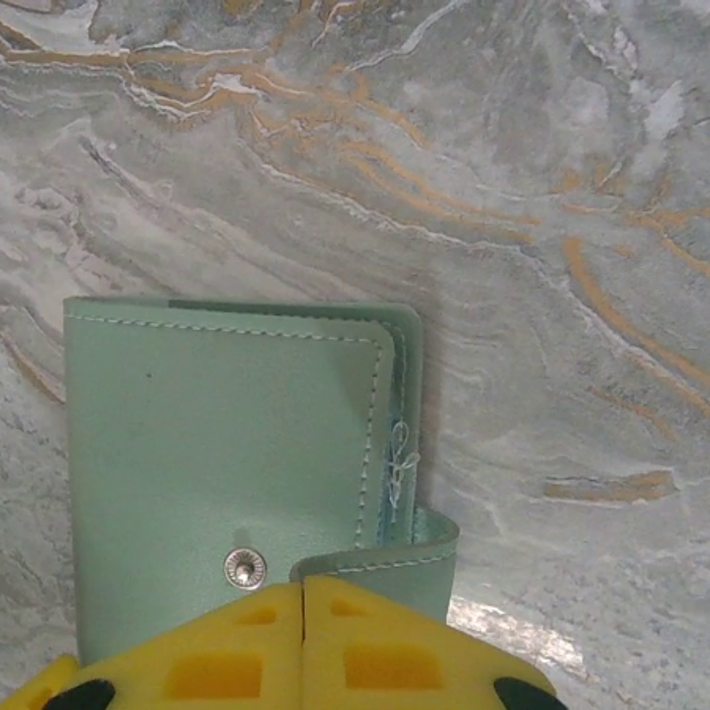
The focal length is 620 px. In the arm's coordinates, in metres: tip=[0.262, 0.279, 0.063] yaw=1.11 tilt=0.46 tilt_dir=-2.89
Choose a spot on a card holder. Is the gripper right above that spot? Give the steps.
Card holder: at (232, 458)
Going straight down, the gripper lands at: (348, 543)
Offset right in the picture ≈ -0.022 m
Offset up in the picture ≈ 0.017 m
Picture right, in the arm's axes = (cos(yaw), sin(yaw)) = (cos(1.11), sin(1.11)) = (0.445, 0.896)
Picture up, in the arm's axes = (-sin(yaw), cos(yaw)) = (-0.896, 0.445)
Move = offset right · picture right + offset up · picture up = -0.022 · (0.445, 0.896) + 0.017 · (-0.896, 0.445) = (-0.025, -0.012) m
Goal = tip + move = (0.262, 0.279) + (-0.025, -0.012) = (0.237, 0.267) m
Length of the move = √((-0.025)² + (-0.012)²) = 0.028 m
Lined up (within 0.02 m)? 0.028 ≥ 0.02, so no
